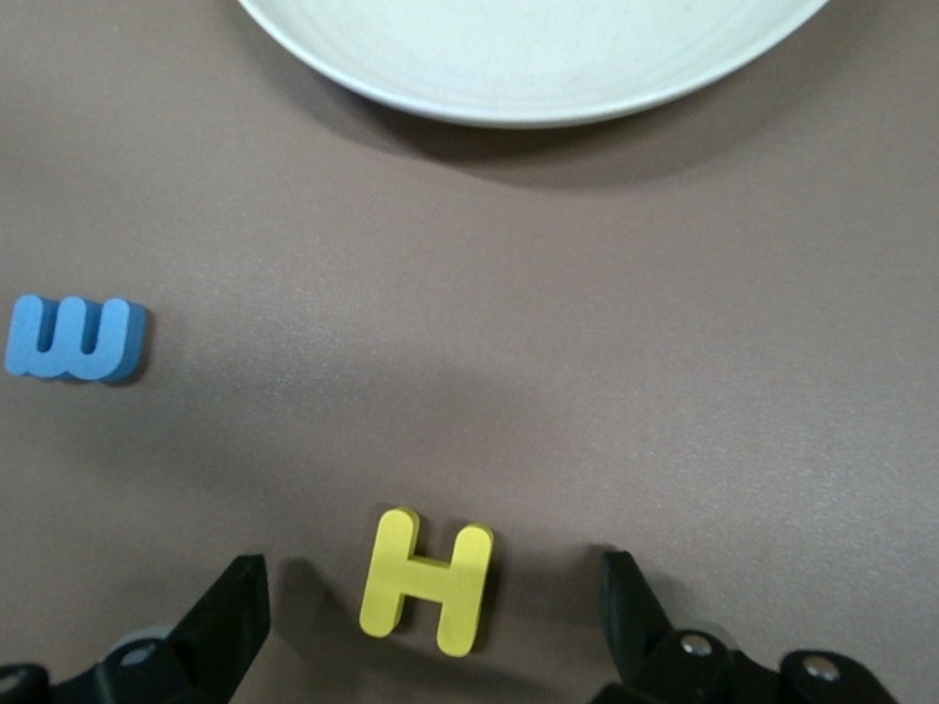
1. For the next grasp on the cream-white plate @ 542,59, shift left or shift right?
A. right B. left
A
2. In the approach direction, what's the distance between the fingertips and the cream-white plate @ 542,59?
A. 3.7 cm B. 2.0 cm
B
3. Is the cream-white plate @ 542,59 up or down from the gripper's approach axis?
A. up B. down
A
